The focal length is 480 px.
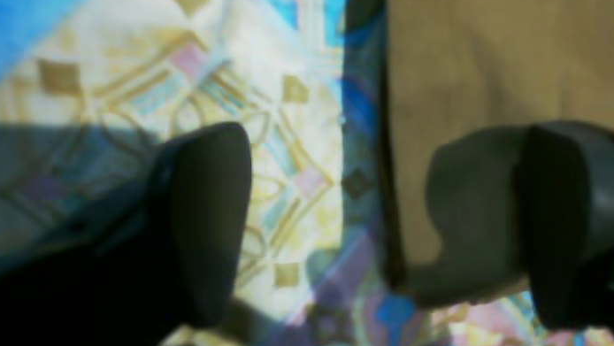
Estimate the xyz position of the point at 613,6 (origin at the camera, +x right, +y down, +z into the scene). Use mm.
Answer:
(89, -49, 127)

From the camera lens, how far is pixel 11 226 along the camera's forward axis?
129 mm

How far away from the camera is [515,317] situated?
0.16 meters

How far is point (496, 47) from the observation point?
11.8cm

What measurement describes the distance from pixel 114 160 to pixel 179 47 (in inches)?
1.27

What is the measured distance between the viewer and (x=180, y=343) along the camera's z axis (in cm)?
14.1

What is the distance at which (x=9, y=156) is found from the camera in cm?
12.6

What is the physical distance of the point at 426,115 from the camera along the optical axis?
11.9 cm

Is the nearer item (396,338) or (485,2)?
(485,2)

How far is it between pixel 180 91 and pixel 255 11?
28 millimetres

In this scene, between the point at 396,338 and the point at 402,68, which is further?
the point at 396,338

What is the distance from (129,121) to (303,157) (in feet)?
0.14

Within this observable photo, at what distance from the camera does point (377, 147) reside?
142 millimetres

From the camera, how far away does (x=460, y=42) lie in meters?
0.12

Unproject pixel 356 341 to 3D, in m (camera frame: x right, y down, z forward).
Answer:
(0.016, 0.054, 0.152)

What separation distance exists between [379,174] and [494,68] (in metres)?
0.05

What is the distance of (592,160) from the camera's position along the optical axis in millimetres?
70

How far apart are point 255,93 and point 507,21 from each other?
0.07 meters

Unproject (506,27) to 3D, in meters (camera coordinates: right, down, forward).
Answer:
(0.053, -0.039, 0.121)

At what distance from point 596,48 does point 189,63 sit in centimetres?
11.3
